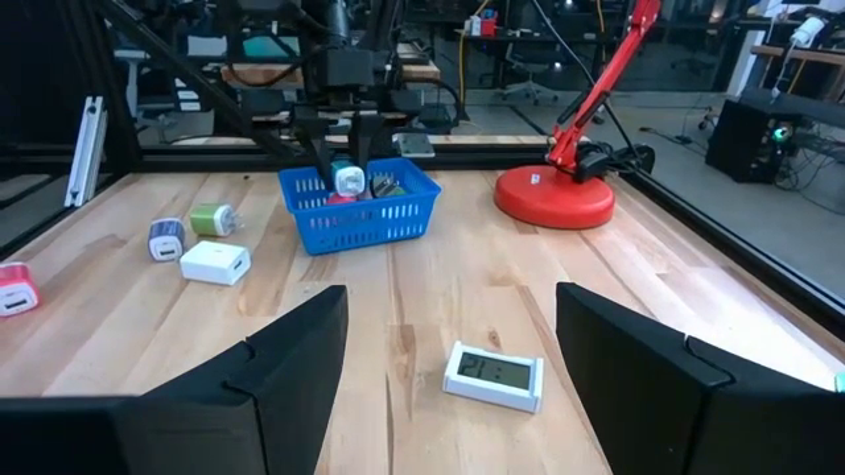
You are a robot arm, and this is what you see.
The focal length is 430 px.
Q1. Quick one: is the basket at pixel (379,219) leftward of the tool tip?
A1. yes

Q2. Is the small digital clock within a radius of 40 cm around the gripper fingertips?
A2. yes

Q3. How far must you still advance to be level with the basket? Answer in cm. Reply in plain English.
A3. 31.1 cm ahead.

